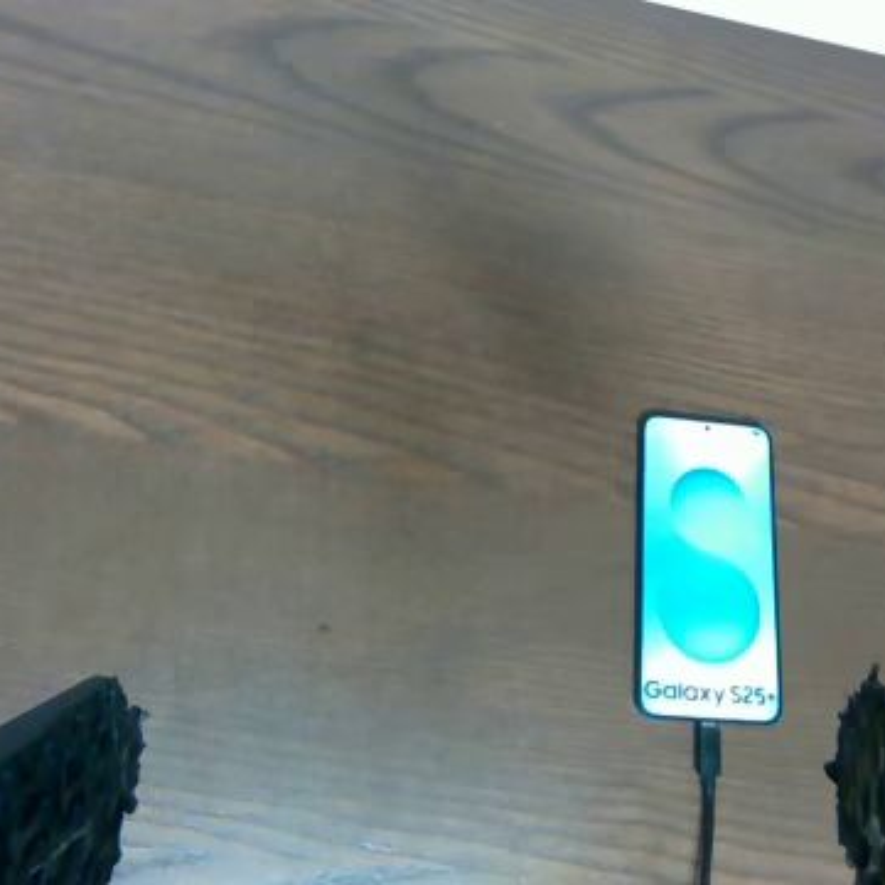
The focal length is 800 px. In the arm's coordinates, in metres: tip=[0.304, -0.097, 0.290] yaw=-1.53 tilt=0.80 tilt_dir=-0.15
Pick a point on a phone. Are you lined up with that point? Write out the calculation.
Phone: pixel (711, 674)
Going straight down, the gripper lands at: (367, 717)
Error right in the image ≈ 0.169 m
Error up in the image ≈ 0.022 m
Image right, in the arm's axes = (cos(yaw), sin(yaw)) = (cos(-1.53), sin(-1.53)) = (0.041, -0.999)
Image up, in the arm's axes = (-sin(yaw), cos(yaw)) = (0.999, 0.041)
Move = error right × image right + error up × image up = 0.169 × (0.041, -0.999) + 0.022 × (0.999, 0.041) = (0.029, -0.168) m
Goal = tip + move = (0.304, -0.097) + (0.029, -0.168) = (0.333, -0.265) m
Length of the move = √(0.029² + (-0.168)²) = 0.170 m
Lined up (within 0.02 m)? 0.170 ≥ 0.02, so no
